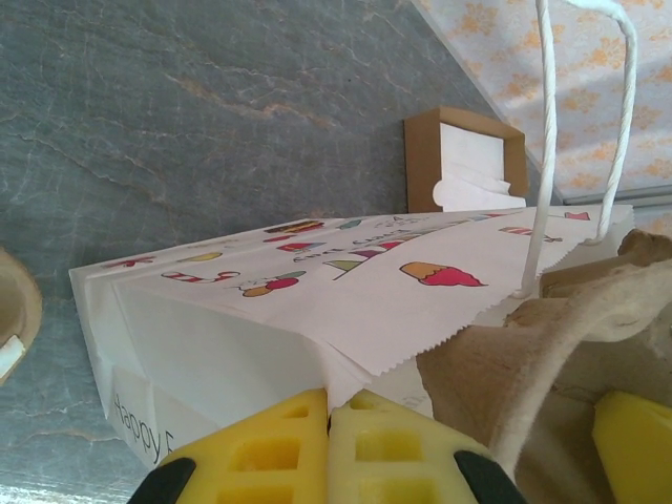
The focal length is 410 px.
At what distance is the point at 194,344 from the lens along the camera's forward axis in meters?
0.139

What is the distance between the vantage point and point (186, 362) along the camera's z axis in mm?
147

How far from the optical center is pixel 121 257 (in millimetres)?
311

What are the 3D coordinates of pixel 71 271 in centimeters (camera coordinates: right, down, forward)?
(-17.8, 1.3, 28.1)

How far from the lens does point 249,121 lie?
0.385 metres

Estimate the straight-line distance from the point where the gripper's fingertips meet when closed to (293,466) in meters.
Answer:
0.026

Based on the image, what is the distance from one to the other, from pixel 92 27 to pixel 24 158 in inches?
4.39

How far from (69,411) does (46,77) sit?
0.233 m

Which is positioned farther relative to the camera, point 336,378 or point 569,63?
point 569,63

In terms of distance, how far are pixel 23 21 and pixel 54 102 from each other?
2.12 inches

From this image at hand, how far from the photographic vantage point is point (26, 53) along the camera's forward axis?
278mm

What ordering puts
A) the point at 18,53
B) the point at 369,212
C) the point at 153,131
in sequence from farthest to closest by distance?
the point at 369,212 > the point at 153,131 > the point at 18,53

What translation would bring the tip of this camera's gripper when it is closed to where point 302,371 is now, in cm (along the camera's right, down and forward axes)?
(-0.8, -0.8, 0.1)

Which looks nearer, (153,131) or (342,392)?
(342,392)

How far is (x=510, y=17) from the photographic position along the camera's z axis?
571mm

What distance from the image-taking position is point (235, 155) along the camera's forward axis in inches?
14.76

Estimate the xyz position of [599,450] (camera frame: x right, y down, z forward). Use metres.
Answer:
(0.083, 0.061, 0.126)

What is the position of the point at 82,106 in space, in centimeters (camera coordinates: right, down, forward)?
(-18.1, -10.7, 29.8)

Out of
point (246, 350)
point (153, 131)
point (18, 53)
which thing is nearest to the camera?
point (246, 350)

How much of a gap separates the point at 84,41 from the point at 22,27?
0.036 meters

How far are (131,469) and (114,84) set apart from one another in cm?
29.3

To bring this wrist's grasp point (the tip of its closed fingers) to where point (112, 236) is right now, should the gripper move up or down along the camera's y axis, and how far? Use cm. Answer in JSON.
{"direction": "up", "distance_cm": 4.7}

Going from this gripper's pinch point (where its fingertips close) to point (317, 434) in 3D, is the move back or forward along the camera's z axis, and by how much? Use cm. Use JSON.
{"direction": "back", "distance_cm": 2.5}

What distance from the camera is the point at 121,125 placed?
0.314 m

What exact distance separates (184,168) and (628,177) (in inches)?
32.23

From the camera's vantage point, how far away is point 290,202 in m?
0.412

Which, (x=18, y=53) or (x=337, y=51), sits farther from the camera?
(x=337, y=51)
